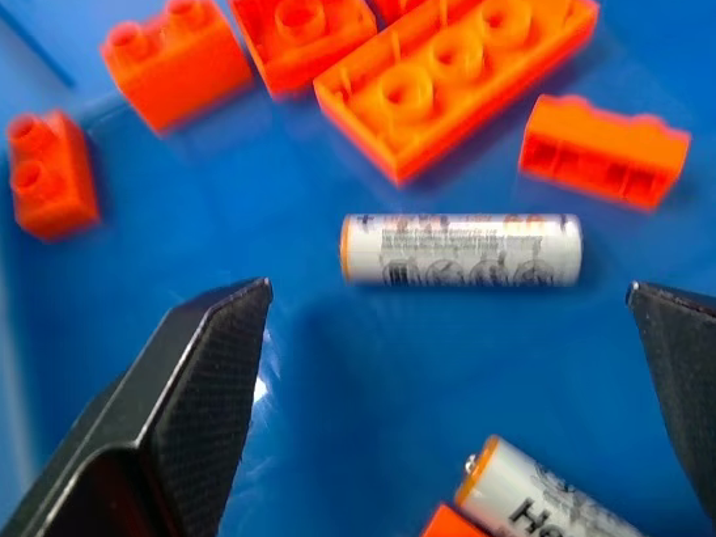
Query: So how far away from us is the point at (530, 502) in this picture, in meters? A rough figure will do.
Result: The point at (530, 502) lies at roughly 0.09m from the camera.
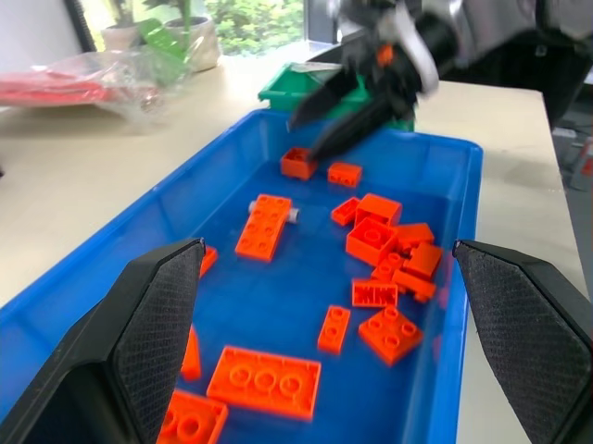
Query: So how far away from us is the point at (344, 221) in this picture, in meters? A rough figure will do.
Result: The point at (344, 221) lies at roughly 0.31m from the camera.
